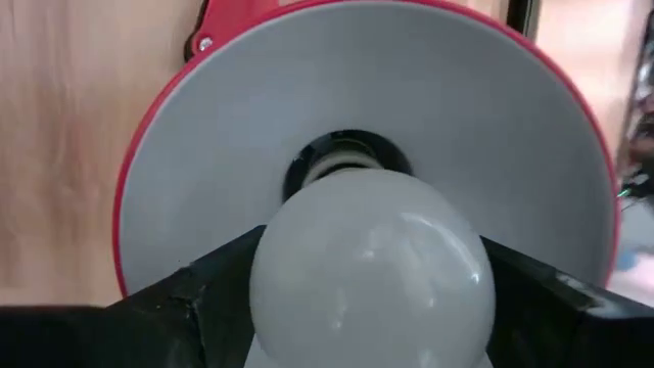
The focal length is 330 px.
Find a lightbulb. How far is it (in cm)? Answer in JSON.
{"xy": [373, 294], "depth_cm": 6.8}
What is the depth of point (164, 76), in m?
0.137
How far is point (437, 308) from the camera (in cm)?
6.8
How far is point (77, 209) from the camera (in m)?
0.124
